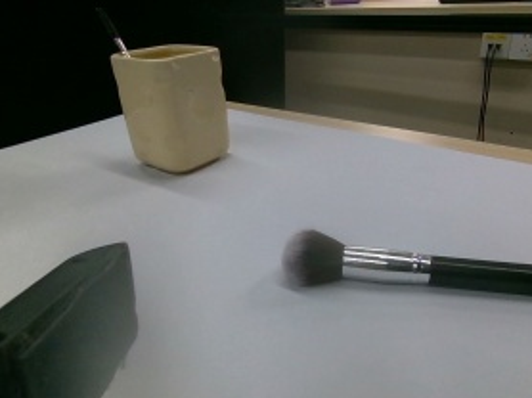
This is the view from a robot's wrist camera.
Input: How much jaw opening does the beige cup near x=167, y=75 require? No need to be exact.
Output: 97 mm
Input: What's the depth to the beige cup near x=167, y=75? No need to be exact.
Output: 359 mm
